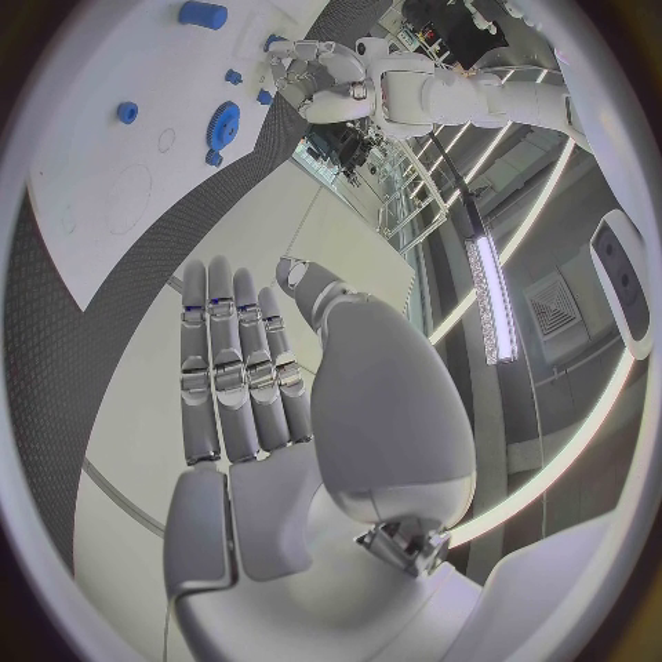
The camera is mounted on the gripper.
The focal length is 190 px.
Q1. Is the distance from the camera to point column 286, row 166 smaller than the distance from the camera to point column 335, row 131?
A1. Yes.

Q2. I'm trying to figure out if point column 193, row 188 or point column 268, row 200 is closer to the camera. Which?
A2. point column 193, row 188

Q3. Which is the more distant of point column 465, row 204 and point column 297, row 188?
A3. point column 297, row 188

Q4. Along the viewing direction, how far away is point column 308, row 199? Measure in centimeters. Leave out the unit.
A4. 123.1

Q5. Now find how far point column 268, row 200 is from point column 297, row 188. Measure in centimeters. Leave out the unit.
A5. 22.1

